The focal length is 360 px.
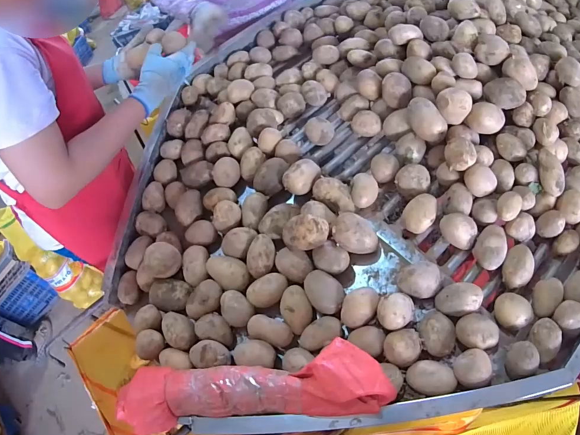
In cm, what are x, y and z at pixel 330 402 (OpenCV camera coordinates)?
(4.6, 21.2, 37.6)

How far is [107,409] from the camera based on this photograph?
58.6 cm

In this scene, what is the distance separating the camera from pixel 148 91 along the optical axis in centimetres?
56.9

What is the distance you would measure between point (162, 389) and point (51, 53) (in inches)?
22.03

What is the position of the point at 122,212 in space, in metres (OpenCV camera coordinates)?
(-0.330, -0.020, 0.663)

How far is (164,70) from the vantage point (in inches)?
22.94

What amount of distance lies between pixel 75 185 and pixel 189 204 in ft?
0.685

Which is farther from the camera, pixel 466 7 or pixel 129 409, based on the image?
pixel 466 7

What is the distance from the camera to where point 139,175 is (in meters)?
0.687

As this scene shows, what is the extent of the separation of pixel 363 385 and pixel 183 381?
24.2cm

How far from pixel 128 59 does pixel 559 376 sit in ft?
3.116

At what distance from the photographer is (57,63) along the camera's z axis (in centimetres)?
47.7

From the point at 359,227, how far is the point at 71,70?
1.829 feet

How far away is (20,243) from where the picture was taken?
1.140 metres

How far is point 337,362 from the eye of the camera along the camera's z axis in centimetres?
38.9

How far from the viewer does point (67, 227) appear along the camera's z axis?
24.22 inches

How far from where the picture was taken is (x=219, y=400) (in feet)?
1.371

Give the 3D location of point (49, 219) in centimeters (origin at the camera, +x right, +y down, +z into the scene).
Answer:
(-46.1, -1.6, 58.8)

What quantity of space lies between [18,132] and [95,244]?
0.331 meters
